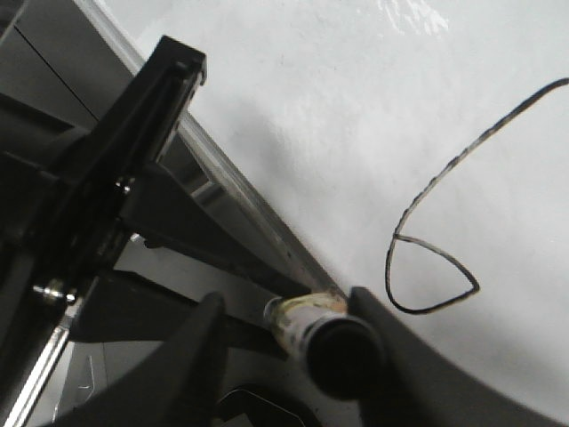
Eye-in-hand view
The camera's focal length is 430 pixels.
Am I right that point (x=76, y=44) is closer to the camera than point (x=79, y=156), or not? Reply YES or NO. NO
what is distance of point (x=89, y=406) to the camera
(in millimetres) 66 millimeters
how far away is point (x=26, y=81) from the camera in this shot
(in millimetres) 892 millimeters
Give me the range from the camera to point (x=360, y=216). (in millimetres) 228 millimeters
